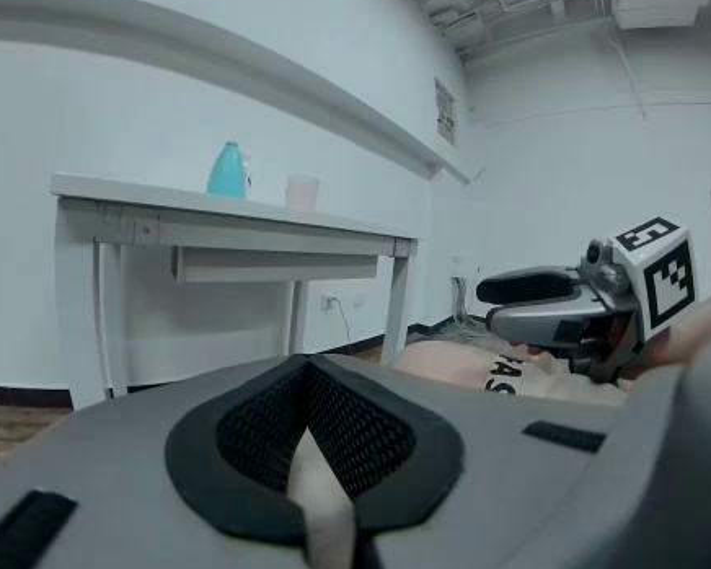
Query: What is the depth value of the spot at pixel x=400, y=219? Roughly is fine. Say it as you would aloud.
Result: One hundred seventy-nine centimetres
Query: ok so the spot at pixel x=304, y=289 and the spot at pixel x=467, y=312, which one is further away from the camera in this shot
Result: The spot at pixel x=467, y=312
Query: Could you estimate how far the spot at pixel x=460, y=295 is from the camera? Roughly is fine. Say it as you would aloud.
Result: Two hundred fifty-seven centimetres
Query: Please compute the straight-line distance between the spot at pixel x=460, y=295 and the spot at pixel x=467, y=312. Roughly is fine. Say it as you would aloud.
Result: Nineteen centimetres
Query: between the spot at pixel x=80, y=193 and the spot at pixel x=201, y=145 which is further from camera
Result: The spot at pixel x=201, y=145
